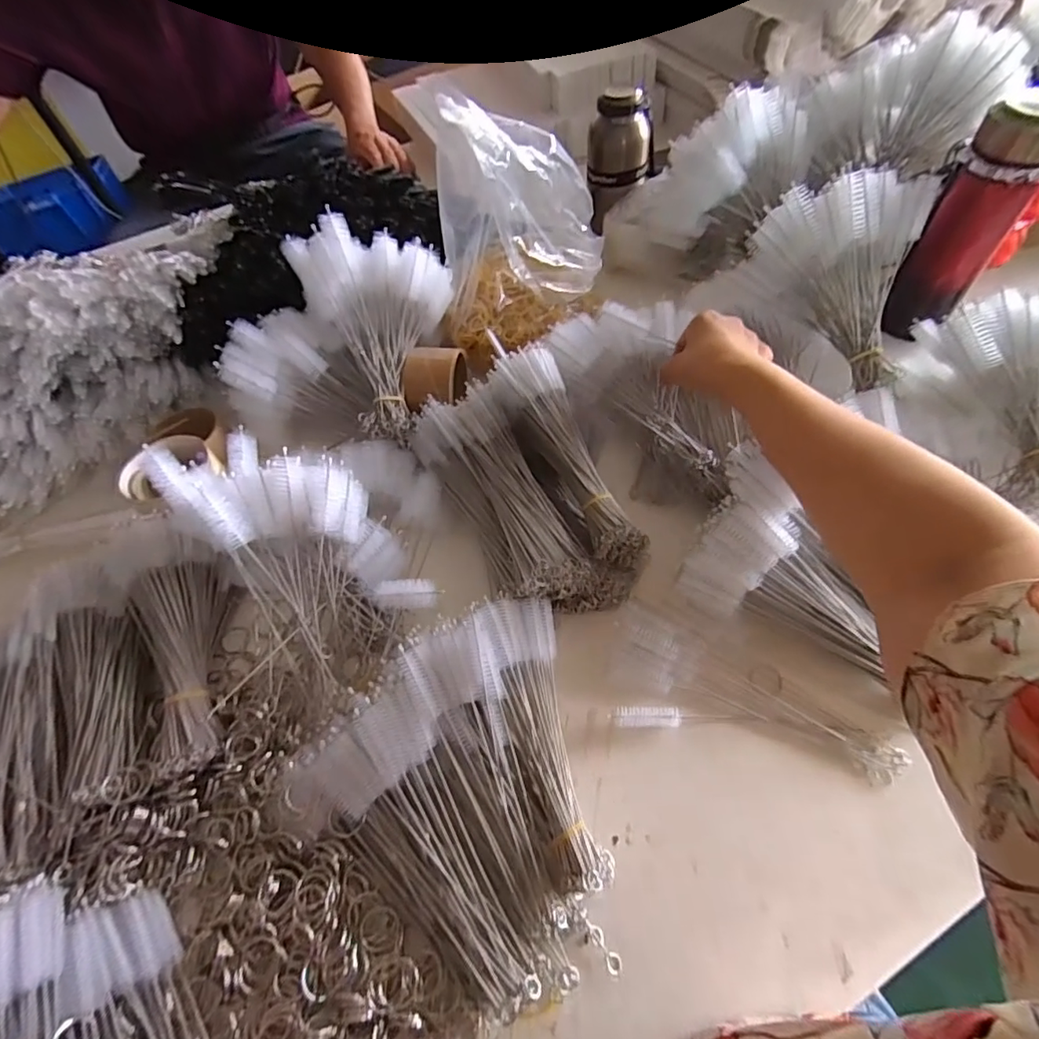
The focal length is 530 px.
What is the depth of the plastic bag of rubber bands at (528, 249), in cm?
51.6
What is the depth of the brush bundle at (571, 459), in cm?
48.0
